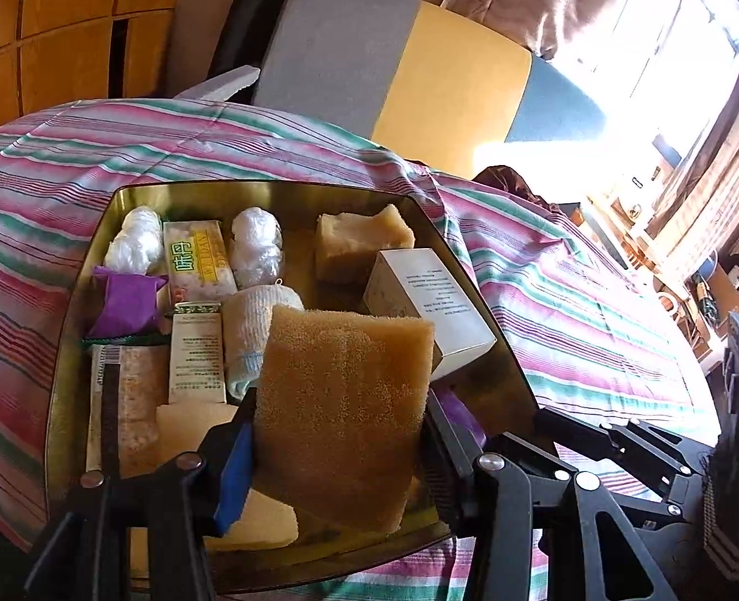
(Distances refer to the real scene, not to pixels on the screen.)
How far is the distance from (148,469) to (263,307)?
0.111 meters

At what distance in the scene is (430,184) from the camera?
0.449 meters

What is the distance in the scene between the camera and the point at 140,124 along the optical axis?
37.5 centimetres

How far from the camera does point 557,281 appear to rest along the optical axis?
460 mm

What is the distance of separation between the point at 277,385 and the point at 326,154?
42.4 cm

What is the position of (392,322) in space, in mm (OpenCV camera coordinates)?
(8, 7, 112)

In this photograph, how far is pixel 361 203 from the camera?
31.7 centimetres

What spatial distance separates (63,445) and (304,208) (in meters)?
0.268

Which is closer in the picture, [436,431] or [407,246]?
[436,431]

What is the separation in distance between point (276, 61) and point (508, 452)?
1057 mm

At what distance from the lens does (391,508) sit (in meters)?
0.094

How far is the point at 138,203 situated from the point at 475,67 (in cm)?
97.4

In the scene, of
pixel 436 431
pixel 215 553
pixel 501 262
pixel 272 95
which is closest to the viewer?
pixel 436 431

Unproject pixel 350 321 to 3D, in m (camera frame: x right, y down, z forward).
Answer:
(-0.006, 0.007, 0.111)

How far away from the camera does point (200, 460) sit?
0.071 meters

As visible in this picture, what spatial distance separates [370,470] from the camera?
96 millimetres

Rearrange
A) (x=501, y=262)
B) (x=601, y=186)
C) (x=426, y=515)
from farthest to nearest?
(x=601, y=186), (x=501, y=262), (x=426, y=515)

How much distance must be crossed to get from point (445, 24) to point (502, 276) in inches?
33.58

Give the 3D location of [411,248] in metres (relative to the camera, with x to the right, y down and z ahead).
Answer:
(0.034, -0.041, 0.269)

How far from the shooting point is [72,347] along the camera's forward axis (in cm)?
13.3

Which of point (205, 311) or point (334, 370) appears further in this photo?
point (205, 311)

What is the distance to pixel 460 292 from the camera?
245mm

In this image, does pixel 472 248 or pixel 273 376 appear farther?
pixel 472 248
